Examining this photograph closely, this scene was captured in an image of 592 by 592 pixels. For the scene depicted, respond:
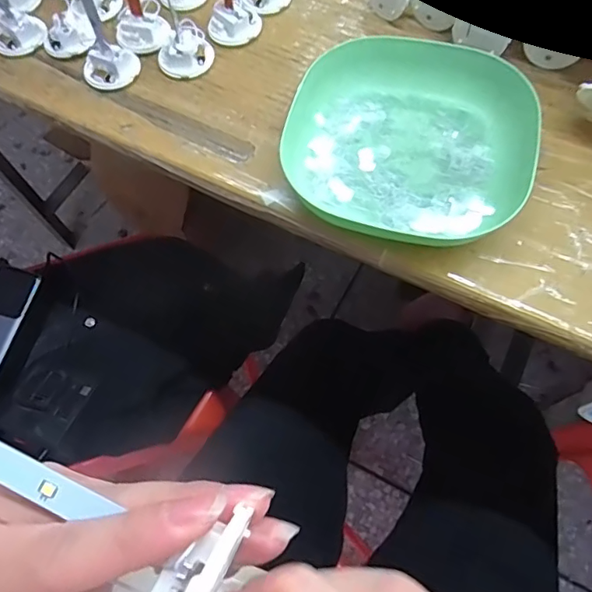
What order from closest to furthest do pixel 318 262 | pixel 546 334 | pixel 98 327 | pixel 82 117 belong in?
pixel 546 334, pixel 82 117, pixel 98 327, pixel 318 262

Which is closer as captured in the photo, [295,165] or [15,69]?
[295,165]

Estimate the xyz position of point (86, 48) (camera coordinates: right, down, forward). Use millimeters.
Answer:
(-150, -177, 365)

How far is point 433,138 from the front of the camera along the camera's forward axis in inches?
12.79

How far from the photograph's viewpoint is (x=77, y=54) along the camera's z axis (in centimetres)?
36.7

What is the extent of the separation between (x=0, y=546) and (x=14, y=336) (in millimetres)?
478

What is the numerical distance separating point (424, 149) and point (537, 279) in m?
0.106

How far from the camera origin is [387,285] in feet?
3.364

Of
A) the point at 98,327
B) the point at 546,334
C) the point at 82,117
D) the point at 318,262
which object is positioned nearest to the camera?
the point at 546,334

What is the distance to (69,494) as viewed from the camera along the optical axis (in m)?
0.145

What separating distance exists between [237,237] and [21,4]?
2.371ft

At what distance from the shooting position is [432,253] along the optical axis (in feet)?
0.956

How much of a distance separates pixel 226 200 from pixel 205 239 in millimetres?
697

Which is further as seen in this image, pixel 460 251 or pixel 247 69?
pixel 247 69

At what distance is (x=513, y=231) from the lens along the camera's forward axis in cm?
29.8

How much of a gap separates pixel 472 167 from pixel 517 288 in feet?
0.269

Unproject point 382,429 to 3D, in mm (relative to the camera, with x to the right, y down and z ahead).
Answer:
(172, 267, 1016)

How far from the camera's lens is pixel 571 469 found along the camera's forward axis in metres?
0.953

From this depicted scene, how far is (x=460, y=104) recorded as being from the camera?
1.098 ft

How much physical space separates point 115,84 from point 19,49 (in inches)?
3.31

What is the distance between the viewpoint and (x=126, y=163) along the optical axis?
1.111 metres

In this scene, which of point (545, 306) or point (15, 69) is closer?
point (545, 306)

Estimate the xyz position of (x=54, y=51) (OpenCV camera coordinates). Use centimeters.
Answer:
(-17.7, -17.9, 37.3)
